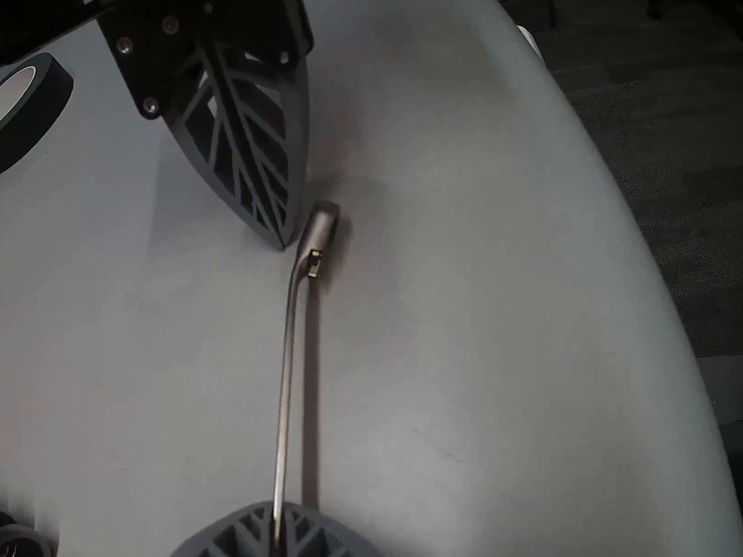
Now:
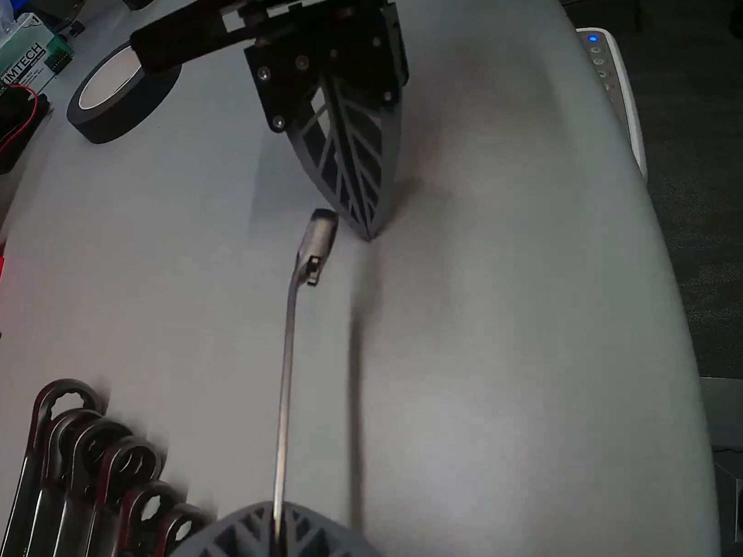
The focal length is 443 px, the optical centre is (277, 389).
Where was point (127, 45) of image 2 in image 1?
[15, 71]
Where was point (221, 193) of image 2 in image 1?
[111, 216]
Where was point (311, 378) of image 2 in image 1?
[222, 430]
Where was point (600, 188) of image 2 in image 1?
[549, 162]
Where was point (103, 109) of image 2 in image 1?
out of view
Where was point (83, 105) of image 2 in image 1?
out of view
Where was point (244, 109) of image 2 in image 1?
[135, 123]
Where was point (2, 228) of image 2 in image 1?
out of view
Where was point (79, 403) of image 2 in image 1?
out of view
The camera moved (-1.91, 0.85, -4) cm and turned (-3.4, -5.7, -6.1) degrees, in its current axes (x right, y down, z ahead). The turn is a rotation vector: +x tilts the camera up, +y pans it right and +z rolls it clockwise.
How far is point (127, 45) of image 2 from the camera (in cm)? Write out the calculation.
In image 1: (15, 71)
Lens distortion: too large to triangulate
Depth ≈ 36.0 cm
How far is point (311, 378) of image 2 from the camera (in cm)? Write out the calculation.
In image 1: (222, 430)
Lens distortion: small
Corrected for the turn = (222, 430) rotated by (3.4, 5.7, 6.1) degrees = (264, 400)
Shift in x = 264 − 311 = -47 px
Pixels from centre = 264 − 277 = -13 px
Depth = (focal length × move right − pixels from centre × move ahead) / shift = (443 × (-1.91) − (-13) × (-4)) / (-47) = (-846.13 − 52) / (-47) = -898.13 / (-47) = 19.1 cm
